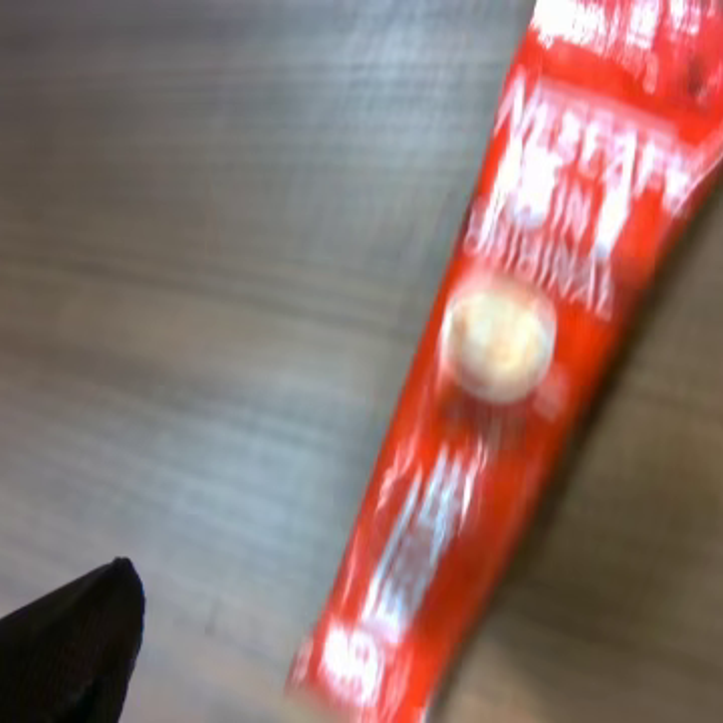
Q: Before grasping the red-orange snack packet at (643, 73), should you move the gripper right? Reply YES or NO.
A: YES
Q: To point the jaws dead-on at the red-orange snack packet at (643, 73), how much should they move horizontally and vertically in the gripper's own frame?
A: right 2.7 cm, up 7.0 cm
